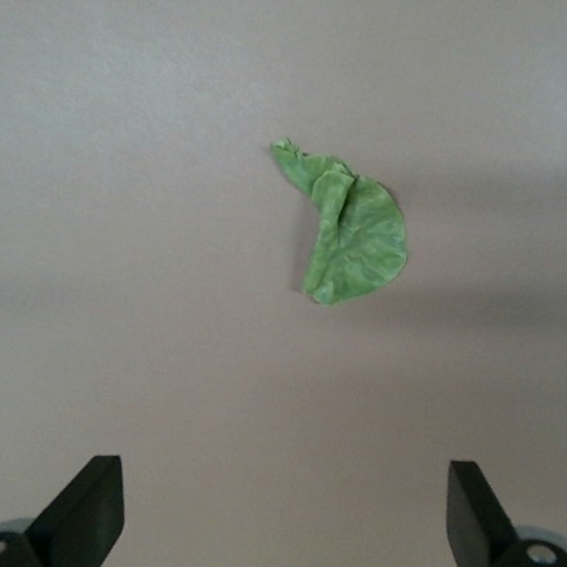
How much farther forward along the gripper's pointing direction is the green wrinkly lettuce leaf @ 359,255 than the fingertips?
The remaining forward travel before the fingers are even with the green wrinkly lettuce leaf @ 359,255 is 12.0 inches.

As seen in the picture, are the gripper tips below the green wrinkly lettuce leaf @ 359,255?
Yes.

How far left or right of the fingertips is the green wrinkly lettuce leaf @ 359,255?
To be in line with the green wrinkly lettuce leaf @ 359,255, the fingertips should slide 1.7 inches right.

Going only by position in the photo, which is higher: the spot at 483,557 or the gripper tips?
The gripper tips are higher in the photo.

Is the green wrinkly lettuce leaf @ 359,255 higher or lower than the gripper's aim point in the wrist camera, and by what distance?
According to the wrist camera, the green wrinkly lettuce leaf @ 359,255 sits relative to the claw's center line at 2.2 inches up.

